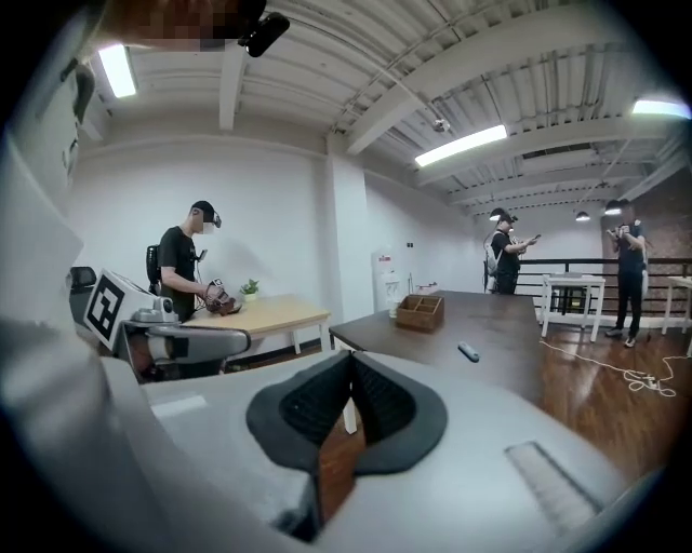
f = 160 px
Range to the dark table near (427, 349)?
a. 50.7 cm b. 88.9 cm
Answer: a.
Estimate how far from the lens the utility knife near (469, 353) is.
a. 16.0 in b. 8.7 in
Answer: a.
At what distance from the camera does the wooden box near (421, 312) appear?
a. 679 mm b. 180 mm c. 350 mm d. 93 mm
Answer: a.
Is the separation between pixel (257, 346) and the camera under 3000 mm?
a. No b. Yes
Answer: b.
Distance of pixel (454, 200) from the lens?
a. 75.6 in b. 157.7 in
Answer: b.
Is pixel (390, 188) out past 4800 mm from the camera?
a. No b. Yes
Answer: a.
